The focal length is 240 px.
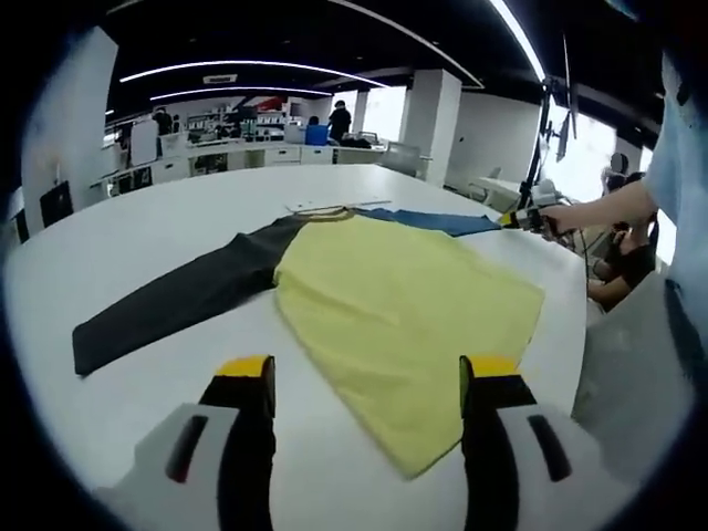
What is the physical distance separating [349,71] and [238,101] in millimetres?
3104

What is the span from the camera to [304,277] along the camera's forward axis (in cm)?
28.9

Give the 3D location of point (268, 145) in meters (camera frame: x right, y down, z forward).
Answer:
(-1.092, -1.304, 2.249)

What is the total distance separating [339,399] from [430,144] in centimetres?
445.3

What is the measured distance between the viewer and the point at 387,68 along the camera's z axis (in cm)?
372.4

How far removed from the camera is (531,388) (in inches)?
6.69

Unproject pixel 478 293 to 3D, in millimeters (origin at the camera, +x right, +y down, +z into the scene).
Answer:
(164, 48, 306)

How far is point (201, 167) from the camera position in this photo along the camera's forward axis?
11.597 ft

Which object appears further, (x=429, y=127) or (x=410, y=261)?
(x=429, y=127)

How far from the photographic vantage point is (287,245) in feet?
1.146

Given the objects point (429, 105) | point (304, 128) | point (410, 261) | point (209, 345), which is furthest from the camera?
point (429, 105)

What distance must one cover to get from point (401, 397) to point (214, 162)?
16.748 feet

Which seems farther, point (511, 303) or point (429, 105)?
point (429, 105)

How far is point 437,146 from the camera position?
387.7cm

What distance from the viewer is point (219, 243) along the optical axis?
1.111 ft

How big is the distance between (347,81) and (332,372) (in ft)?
22.996

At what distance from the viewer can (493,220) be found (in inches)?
25.57

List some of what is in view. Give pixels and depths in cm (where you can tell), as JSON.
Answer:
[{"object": "person sits", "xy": [620, 266]}, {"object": "dark sleeve", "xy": [177, 299], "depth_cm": 21.0}, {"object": "white table", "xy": [133, 238]}, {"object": "blue sleeve", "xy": [448, 222], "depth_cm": 54.8}, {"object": "thin pale strip", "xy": [332, 207], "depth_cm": 52.6}]
